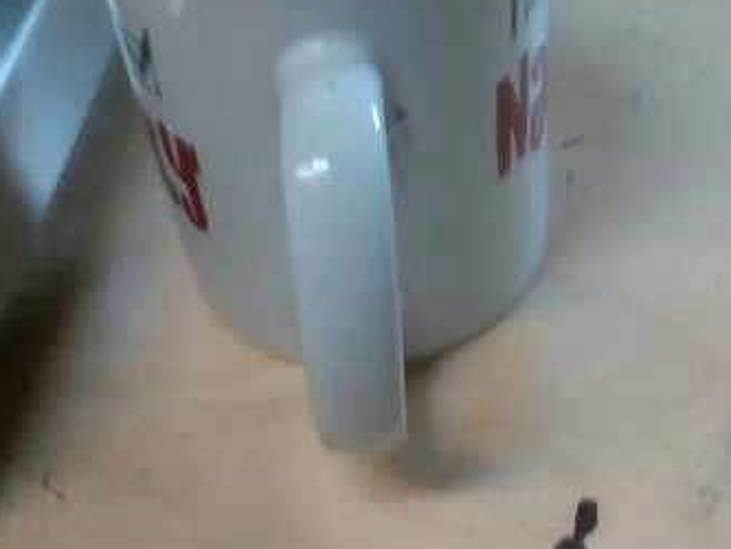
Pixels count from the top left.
Work out which of the point at (40, 187) and the point at (216, 196) is closer to the camera.
Answer:
The point at (216, 196)
Which one's nearer, the point at (453, 319) or the point at (563, 93)?
Answer:
The point at (453, 319)
How far does the point at (192, 167) lie from the point of view of this shot?
Answer:
25.1 centimetres
Could you estimate how much farther the point at (611, 183) is from the camera than the point at (668, 394)?
Answer:
4.6 centimetres
How far is it from the point at (668, 394) over to the point at (216, 196)?
Answer:
9.7 centimetres
